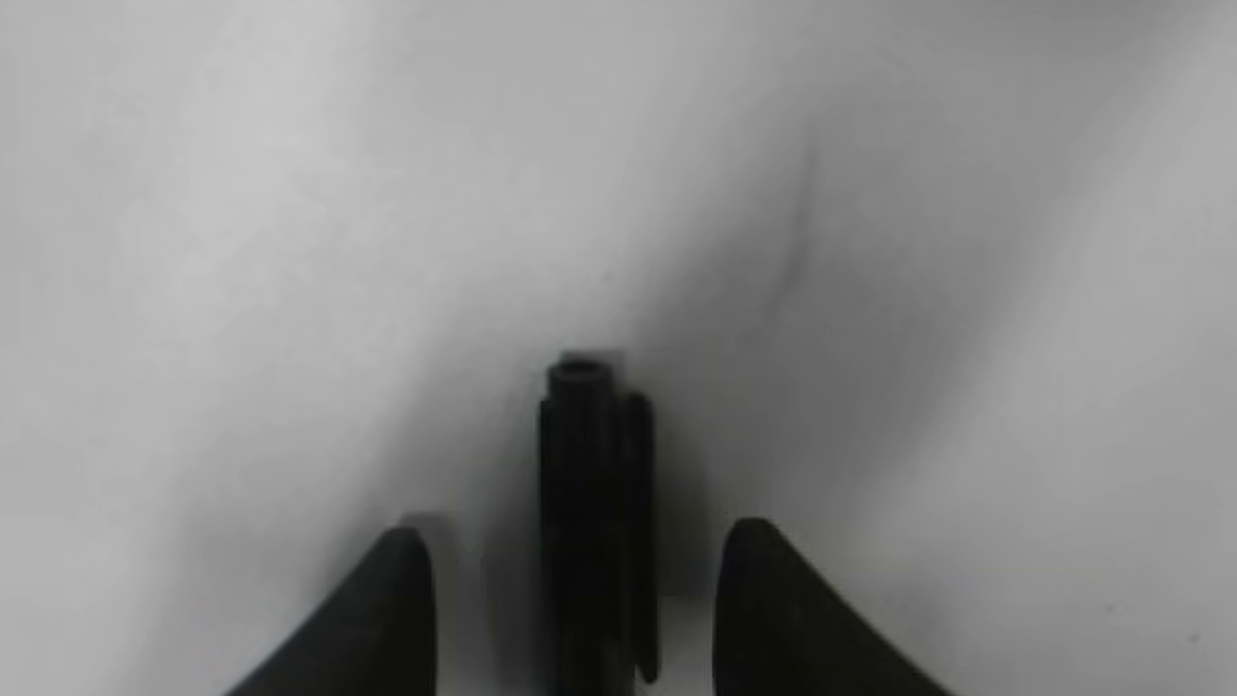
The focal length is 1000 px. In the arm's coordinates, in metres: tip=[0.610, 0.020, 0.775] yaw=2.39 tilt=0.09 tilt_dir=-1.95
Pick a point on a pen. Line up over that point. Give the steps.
Pen: at (597, 428)
Where the gripper would land: (580, 605)
Gap right in the picture ≈ 0.002 m
Gap up in the picture ≈ 0.024 m
Picture right, in the arm's axes = (cos(yaw), sin(yaw)) = (cos(2.39), sin(2.39)) = (-0.731, 0.683)
Picture up, in the arm's axes = (-sin(yaw), cos(yaw)) = (-0.683, -0.731)
Move = gap right × picture right + gap up × picture up = 0.002 × (-0.731, 0.683) + 0.024 × (-0.683, -0.731) = (-0.018, -0.016) m
Target = tip + move = (0.610, 0.020) + (-0.018, -0.016) = (0.592, 0.004) m
Distance to move = √((-0.018)² + (-0.016)²) = 0.024 m
Lined up already (within 0.02 m)? 0.024 ≥ 0.02, so no
